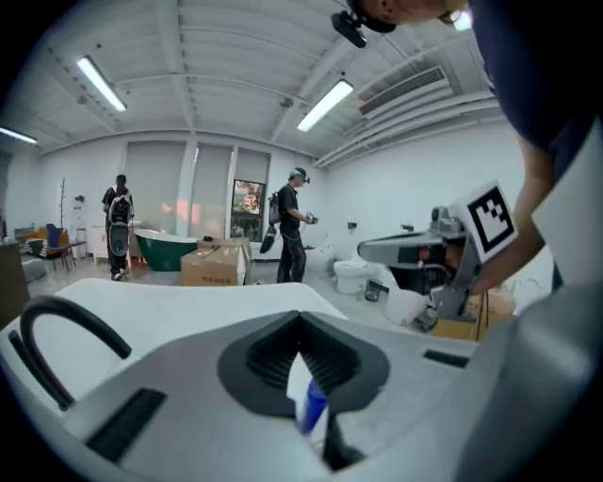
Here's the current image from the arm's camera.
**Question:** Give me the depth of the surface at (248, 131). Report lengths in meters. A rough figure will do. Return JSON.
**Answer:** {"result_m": 2.4}

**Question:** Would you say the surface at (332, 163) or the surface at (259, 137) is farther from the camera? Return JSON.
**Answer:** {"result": "surface at (332, 163)"}

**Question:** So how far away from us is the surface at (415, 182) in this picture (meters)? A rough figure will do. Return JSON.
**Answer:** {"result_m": 1.6}

